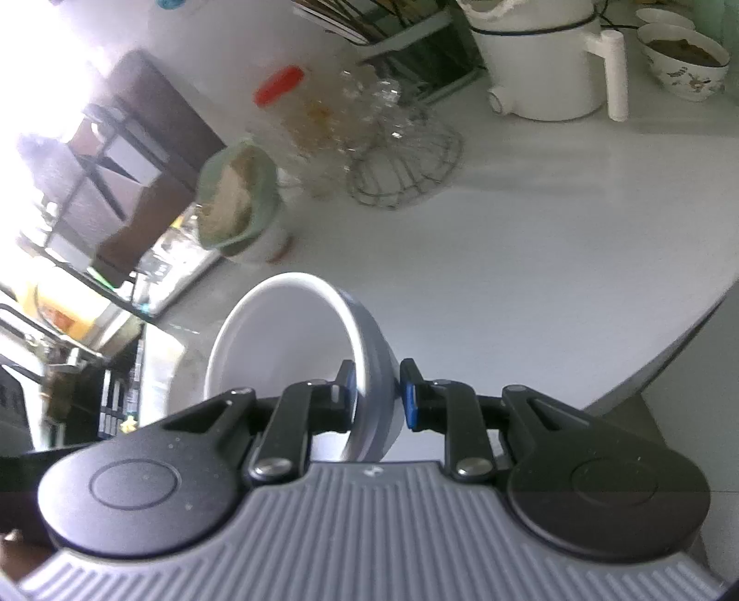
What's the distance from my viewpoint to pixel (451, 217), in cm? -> about 35.7 cm
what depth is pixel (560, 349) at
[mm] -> about 234 mm
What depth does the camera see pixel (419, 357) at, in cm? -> about 29.2 cm
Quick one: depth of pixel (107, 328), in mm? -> about 753 mm
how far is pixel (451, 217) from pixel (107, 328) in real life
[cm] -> about 96.4 cm
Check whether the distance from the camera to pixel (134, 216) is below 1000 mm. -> yes
